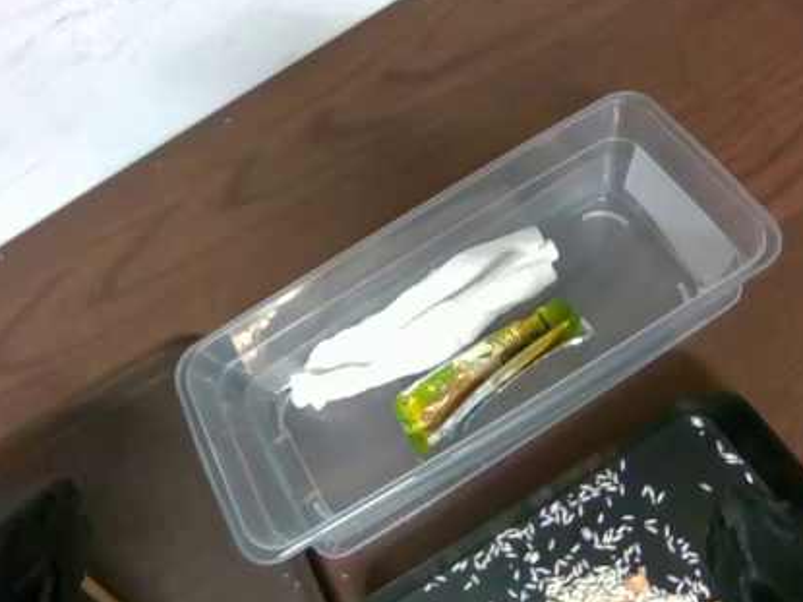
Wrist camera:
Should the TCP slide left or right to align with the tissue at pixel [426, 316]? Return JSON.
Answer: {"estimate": "right"}
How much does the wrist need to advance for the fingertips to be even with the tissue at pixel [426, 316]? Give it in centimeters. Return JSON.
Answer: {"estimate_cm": 30.4}
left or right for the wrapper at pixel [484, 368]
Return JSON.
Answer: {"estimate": "right"}
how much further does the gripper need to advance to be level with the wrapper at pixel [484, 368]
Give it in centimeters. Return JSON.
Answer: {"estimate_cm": 27.6}
